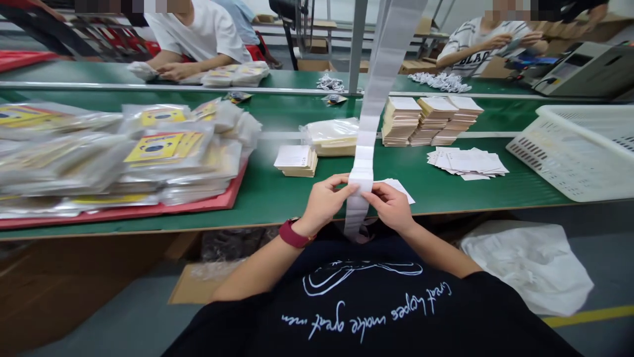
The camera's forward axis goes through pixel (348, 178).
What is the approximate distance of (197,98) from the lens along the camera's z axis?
0.780m

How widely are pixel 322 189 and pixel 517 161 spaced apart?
0.650 meters

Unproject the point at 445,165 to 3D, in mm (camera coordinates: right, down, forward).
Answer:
(283, -49, 452)

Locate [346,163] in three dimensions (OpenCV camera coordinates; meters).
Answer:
(-0.005, -0.054, 0.450)

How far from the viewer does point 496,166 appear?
453 millimetres

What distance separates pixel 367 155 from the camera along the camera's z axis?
1.190 feet

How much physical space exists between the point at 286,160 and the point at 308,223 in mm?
207

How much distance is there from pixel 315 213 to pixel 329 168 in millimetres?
223

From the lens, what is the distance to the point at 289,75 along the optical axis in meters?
1.113

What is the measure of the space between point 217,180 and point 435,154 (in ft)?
1.889

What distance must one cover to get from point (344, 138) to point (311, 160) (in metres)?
0.110

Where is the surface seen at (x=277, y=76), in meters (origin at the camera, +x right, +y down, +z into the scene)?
(-0.446, -0.840, 0.971)

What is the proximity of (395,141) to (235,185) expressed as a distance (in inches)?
18.07

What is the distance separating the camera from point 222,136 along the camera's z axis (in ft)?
1.181

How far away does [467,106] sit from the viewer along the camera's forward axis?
0.419 metres

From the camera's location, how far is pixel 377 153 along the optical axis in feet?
1.686

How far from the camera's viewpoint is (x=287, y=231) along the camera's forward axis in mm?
243

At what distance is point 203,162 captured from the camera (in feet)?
0.965
